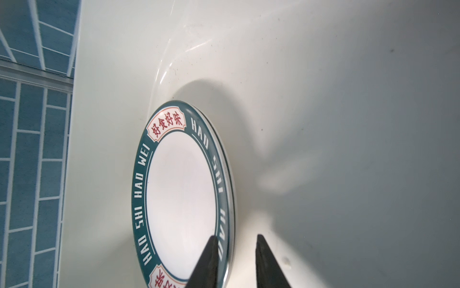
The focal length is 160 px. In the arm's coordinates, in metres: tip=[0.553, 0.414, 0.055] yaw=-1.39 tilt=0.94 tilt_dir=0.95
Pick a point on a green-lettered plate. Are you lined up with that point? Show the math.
Green-lettered plate: at (179, 189)
Going straight down, the gripper lands at: (231, 243)
Error right in the picture ≈ -0.081 m
Error up in the picture ≈ 0.024 m
Picture right, in the arm's axes = (cos(yaw), sin(yaw)) = (cos(-1.39), sin(-1.39)) = (0.180, -0.984)
Picture up, in the arm's axes = (-sin(yaw), cos(yaw)) = (0.984, 0.180)
Move = error right * picture right + error up * picture up = -0.081 * (0.180, -0.984) + 0.024 * (0.984, 0.180) = (0.009, 0.084) m
Goal = tip + move = (0.553, 0.414) + (0.009, 0.084) = (0.562, 0.498) m
Length of the move = sqrt(0.009^2 + 0.084^2) = 0.084 m
Lined up (within 0.02 m)? 0.084 >= 0.02, so no
